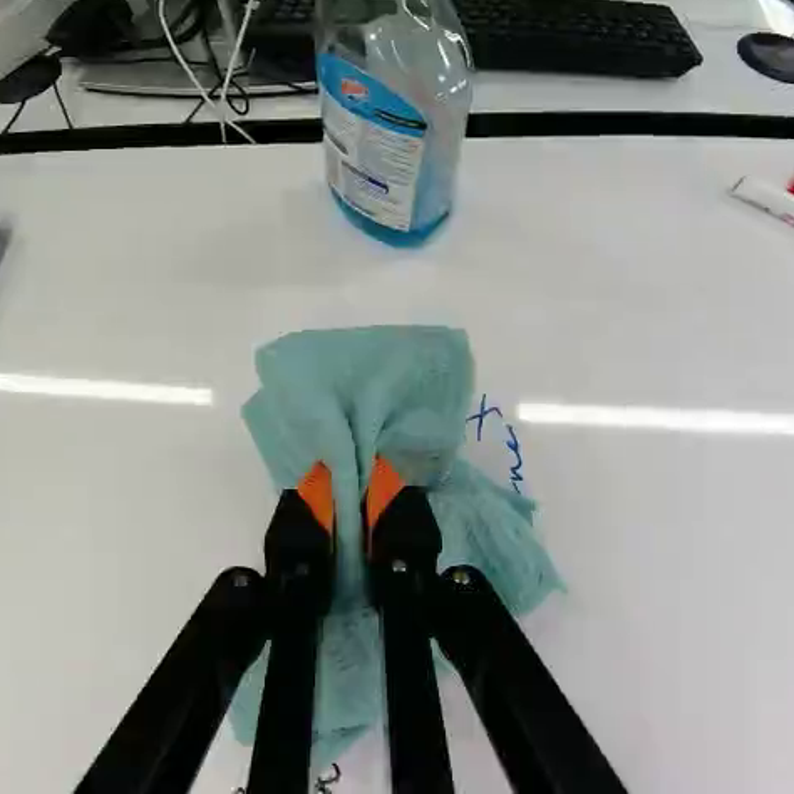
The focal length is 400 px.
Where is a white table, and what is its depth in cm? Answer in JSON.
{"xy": [116, 545], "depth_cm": 25.6}
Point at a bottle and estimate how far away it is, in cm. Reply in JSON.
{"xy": [431, 91], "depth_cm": 22.9}
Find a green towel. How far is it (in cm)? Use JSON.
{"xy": [407, 367], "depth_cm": 16.6}
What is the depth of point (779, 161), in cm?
34.0
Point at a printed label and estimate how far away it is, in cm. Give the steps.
Location: (369, 144)
Opposite edges: (371, 78), (381, 223)
Span in pixels = √((381 − 371)² + (223 − 78)²) = 145 px
True span ≈ 9.3 cm
Depth = focal length × true span / span in pixels = 400 × 9.3 / 145 = 25.7 cm
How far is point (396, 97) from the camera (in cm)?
23.1
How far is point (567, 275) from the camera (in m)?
0.311
